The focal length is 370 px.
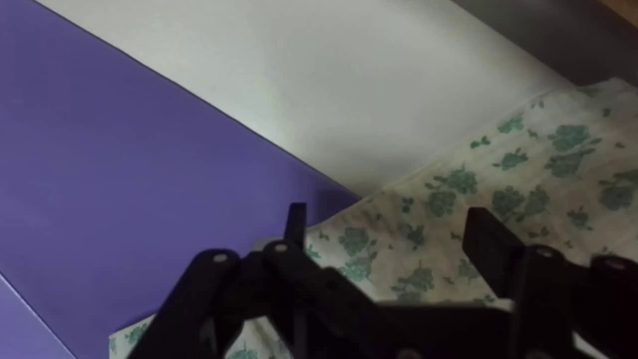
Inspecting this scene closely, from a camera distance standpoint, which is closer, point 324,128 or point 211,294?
point 211,294

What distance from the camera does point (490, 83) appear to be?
163 mm

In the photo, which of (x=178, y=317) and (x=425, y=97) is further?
(x=425, y=97)

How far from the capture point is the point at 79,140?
0.591ft

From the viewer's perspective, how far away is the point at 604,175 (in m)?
0.166

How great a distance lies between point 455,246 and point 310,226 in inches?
2.83

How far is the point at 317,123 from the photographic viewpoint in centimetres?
17.2

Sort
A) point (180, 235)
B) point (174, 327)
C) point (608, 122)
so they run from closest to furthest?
point (174, 327) < point (608, 122) < point (180, 235)

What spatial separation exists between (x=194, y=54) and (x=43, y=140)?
0.291ft

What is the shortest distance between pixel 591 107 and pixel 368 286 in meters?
0.126

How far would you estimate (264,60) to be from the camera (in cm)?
16.6

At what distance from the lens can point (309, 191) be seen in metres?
0.181

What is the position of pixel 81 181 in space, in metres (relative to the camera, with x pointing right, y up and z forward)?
(-0.120, -0.001, 0.186)

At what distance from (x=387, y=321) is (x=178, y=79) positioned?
14.3 centimetres

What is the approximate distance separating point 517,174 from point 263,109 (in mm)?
122

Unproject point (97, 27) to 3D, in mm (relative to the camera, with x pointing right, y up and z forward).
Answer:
(-99, 68, 166)

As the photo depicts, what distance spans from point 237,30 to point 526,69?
0.423ft

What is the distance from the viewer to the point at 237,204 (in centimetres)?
18.5

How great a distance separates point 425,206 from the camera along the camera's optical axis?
17.6 cm

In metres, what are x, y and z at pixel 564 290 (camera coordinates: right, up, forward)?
(0.063, -0.029, 0.094)

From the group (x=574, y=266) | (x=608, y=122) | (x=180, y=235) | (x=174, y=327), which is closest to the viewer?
(x=174, y=327)

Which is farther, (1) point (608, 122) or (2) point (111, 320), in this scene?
(2) point (111, 320)

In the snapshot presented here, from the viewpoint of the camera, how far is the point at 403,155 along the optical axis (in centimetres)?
17.4
